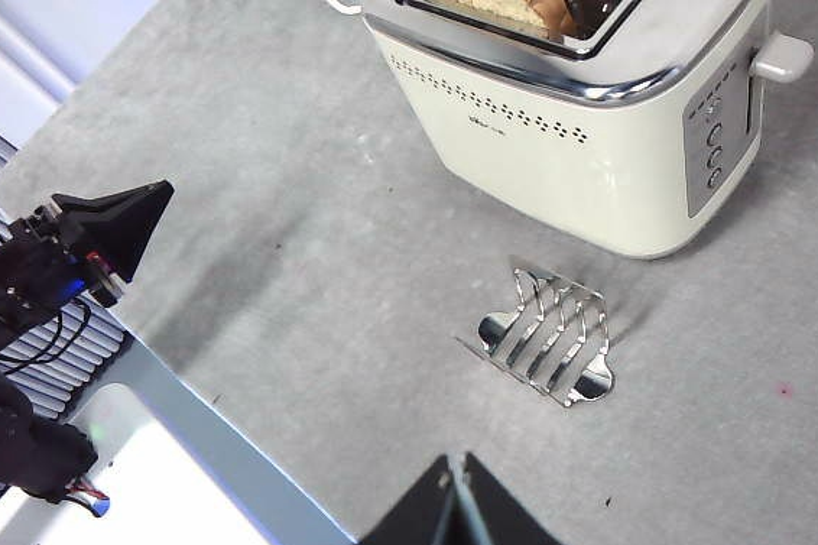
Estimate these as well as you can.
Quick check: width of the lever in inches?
1
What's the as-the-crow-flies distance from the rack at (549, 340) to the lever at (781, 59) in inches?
9
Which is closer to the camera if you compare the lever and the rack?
lever
